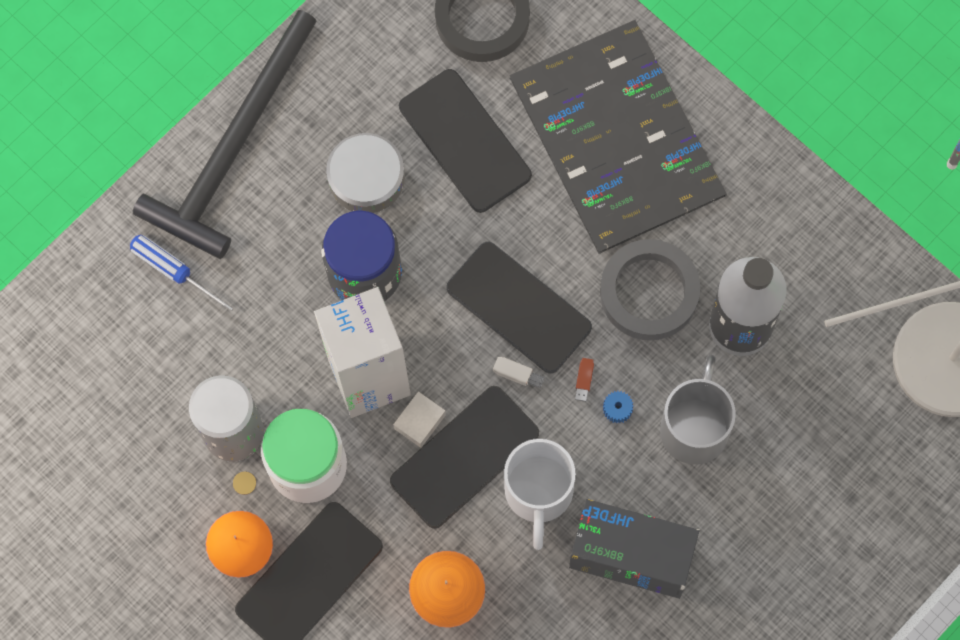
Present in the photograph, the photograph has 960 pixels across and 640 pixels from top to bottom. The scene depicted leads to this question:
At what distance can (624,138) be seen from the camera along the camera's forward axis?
2652 millimetres

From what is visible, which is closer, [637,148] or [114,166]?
[637,148]

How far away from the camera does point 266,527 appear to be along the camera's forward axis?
250.5cm

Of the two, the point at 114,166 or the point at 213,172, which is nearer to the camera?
the point at 213,172

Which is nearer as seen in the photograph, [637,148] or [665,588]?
[665,588]

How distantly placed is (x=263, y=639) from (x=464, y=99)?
2.093 ft

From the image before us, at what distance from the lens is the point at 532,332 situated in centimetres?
259.4

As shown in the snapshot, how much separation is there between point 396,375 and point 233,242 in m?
0.278

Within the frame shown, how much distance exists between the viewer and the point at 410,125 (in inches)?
105.03

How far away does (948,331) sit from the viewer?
2582mm

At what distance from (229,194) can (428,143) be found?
0.747ft

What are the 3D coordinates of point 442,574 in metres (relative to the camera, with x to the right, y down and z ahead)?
(-0.039, 0.262, 2.459)

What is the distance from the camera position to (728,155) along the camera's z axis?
2.655 metres

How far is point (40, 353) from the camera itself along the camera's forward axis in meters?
2.604

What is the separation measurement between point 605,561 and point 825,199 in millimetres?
493

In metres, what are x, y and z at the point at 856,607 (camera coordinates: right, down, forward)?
(0.396, 0.302, 2.516)

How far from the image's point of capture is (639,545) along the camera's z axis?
2.458 m
